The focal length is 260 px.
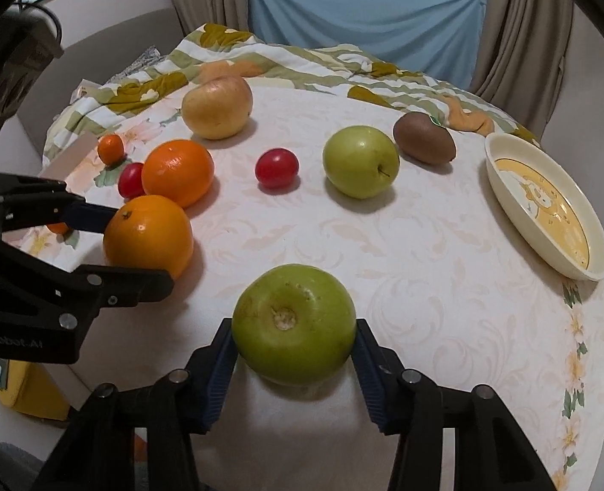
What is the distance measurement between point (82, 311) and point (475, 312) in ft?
0.674

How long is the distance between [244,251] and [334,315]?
89 millimetres

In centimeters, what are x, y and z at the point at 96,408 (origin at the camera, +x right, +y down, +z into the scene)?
(-5.9, 4.6, 4.6)

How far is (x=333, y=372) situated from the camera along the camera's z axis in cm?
9.1

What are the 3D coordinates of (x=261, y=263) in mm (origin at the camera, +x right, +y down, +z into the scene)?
(-24, 11, 158)

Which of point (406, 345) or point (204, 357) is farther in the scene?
point (406, 345)

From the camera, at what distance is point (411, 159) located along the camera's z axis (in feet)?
0.735

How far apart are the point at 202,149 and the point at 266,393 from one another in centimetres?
16.9

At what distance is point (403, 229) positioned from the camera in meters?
0.174

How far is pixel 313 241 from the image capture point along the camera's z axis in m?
0.168

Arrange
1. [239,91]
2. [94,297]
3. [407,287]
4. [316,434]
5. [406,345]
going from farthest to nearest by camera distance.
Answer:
1. [239,91]
2. [407,287]
3. [406,345]
4. [316,434]
5. [94,297]

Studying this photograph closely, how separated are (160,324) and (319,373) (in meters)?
0.101

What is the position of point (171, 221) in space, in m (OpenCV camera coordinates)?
(-0.070, -0.014, 0.130)

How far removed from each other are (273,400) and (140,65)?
1.501m

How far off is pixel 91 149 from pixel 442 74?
5.193ft

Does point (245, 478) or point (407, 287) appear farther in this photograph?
point (407, 287)

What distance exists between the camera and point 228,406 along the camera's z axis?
108mm

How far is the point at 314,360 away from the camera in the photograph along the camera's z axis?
8.5 centimetres

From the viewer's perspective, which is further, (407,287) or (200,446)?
(407,287)

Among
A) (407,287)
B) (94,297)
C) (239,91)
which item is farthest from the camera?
(239,91)

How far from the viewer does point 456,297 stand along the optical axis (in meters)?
0.143

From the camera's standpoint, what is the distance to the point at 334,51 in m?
0.956

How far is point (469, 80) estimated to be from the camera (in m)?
1.023
